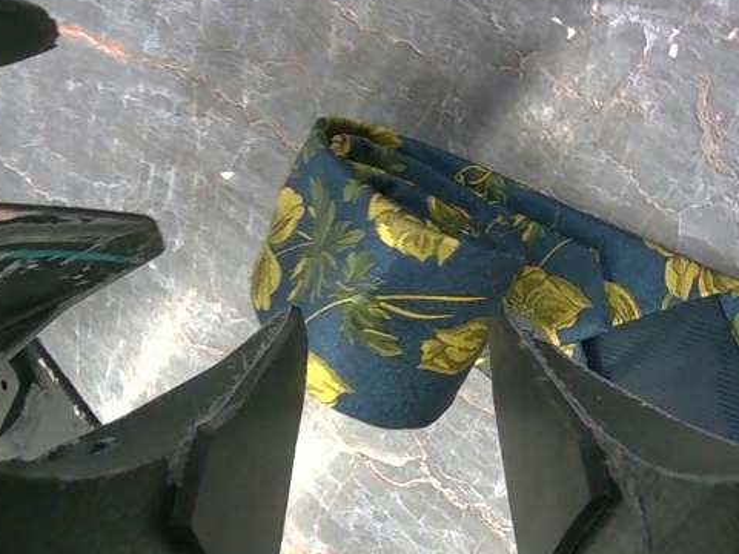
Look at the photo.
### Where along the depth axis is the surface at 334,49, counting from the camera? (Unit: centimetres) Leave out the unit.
24.7

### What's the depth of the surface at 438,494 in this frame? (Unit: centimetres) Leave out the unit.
25.4

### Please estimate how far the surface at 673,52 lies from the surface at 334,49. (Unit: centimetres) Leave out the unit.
12.0

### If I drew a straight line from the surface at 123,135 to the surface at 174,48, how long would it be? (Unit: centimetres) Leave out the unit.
5.2

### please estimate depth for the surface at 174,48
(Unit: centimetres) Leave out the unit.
28.9

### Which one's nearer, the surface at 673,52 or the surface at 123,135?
surface at 673,52

